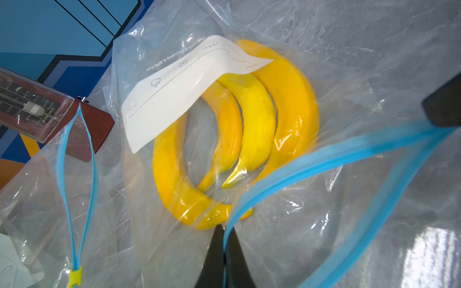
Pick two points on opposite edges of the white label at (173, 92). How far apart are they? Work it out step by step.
True size: about 13.6 cm
Edge pixels: (124, 125), (240, 48)
Apparent size = sqrt((240 - 124)^2 + (125 - 48)^2) = 139 px
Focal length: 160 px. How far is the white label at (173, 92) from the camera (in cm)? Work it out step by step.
Depth = focal length * true size / apparent size = 160 * 13.6 / 139 = 15.7 cm
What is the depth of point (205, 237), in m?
0.17
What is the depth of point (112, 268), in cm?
19.4
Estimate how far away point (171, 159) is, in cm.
18.3
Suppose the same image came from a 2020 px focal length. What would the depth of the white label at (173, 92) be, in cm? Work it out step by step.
Depth = focal length * true size / apparent size = 2020 * 13.6 / 139 = 197.6 cm
